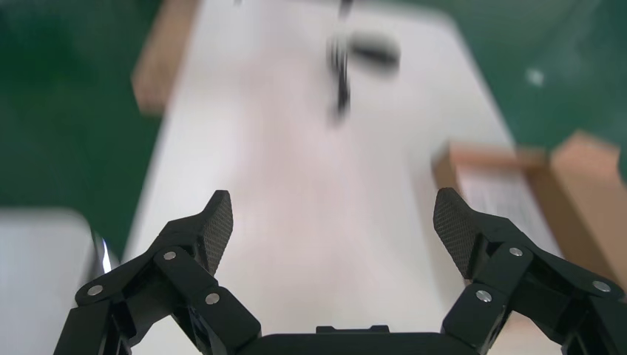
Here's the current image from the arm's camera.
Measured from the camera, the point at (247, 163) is 0.32 metres away.
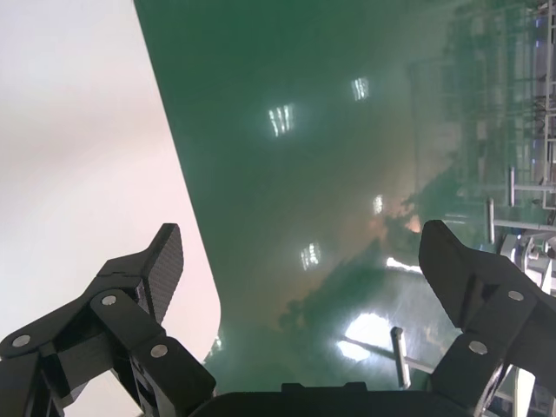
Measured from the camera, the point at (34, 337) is 0.09 metres away.
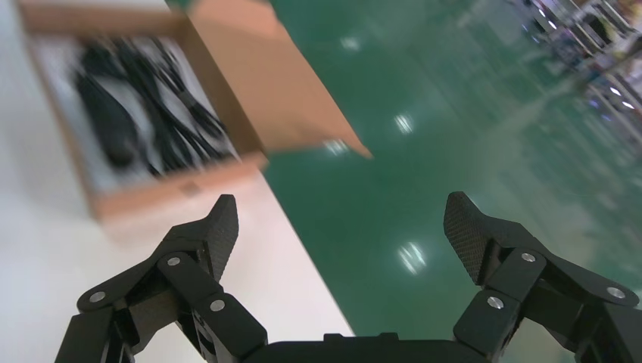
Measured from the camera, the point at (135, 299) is 0.09 metres away.
